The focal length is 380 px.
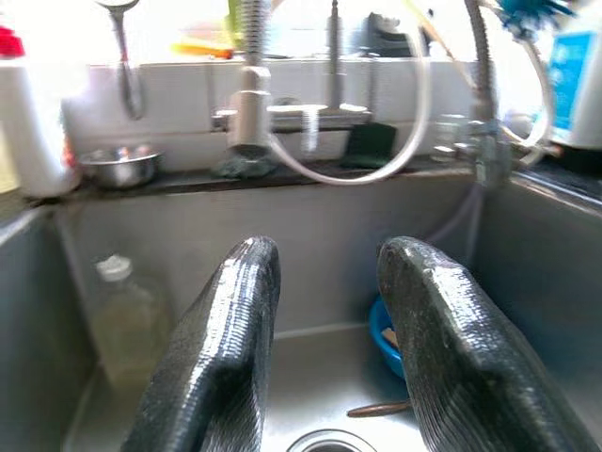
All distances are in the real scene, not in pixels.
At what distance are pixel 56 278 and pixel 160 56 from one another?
27.8 centimetres

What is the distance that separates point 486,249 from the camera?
49.5cm

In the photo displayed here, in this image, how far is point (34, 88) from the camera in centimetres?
35.9

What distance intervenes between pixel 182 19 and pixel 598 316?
58.0 cm

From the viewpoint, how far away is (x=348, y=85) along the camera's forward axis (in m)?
0.459

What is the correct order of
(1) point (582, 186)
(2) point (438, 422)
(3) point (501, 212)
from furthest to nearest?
(3) point (501, 212) > (1) point (582, 186) > (2) point (438, 422)

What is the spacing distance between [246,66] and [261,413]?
0.680ft

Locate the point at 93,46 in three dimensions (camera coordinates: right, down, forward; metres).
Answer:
(-0.238, -0.199, 0.418)

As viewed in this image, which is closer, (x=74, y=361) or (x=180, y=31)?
(x=74, y=361)

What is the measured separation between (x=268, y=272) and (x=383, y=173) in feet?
1.253

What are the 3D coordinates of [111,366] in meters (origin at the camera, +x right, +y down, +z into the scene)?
(-0.223, 0.166, 0.428)

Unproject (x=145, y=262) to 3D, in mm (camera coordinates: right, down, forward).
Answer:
(-188, 46, 440)

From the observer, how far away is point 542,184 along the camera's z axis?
41.2 cm

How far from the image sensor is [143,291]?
1.340 feet

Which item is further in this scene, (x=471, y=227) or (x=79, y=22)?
(x=471, y=227)

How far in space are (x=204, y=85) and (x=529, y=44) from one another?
0.340 m

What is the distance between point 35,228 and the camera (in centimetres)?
36.1

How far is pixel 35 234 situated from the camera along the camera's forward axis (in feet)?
1.178

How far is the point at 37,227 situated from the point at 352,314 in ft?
1.281

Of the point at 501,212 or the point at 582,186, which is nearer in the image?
the point at 582,186

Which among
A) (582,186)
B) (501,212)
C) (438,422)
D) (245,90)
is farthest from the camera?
(501,212)

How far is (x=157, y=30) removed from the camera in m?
0.459

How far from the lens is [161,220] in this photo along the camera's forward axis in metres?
0.426
